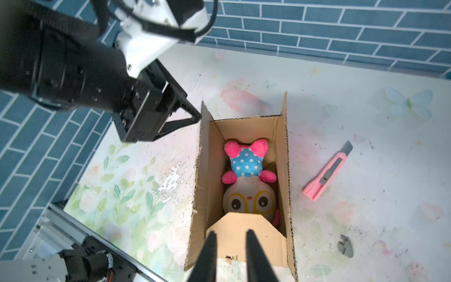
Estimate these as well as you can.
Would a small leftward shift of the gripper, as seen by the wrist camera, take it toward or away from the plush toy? Away from.
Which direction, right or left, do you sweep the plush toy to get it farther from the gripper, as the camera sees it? Right.
